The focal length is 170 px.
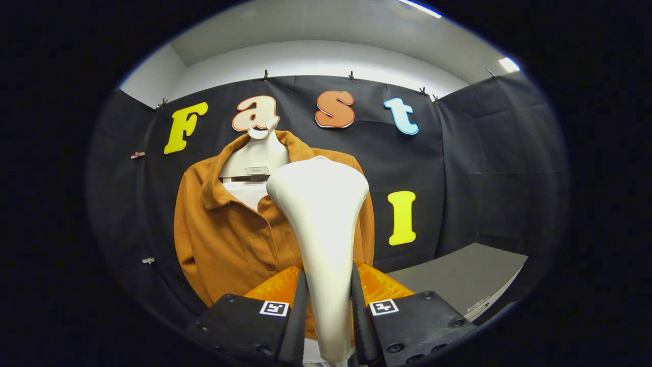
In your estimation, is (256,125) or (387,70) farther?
(387,70)

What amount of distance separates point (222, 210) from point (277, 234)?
11.3 cm

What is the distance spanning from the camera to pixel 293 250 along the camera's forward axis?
0.27 m

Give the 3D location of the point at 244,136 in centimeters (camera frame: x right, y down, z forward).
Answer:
(-17.5, -12.7, 29.4)

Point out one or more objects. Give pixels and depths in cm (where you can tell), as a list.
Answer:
- white hanger [257,153]
- brown-orange buttoned shirt [229,234]: 25.5 cm
- white garment steamer [321,229]: 11.6 cm

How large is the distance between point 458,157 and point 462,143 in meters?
0.10

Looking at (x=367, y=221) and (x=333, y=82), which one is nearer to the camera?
(x=367, y=221)

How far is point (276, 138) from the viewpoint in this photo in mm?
311

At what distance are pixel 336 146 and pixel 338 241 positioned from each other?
682mm

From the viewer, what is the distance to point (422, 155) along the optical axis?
2.683 ft

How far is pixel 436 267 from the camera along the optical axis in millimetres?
375

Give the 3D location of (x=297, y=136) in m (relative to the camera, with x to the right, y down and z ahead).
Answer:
(-0.142, -0.277, 0.700)

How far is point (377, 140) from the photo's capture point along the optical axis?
76.9 centimetres

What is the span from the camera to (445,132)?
822mm

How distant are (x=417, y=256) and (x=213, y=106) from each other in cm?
150.3

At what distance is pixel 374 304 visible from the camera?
6.4 centimetres

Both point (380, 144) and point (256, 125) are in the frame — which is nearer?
point (256, 125)

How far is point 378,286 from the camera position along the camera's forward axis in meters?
0.09
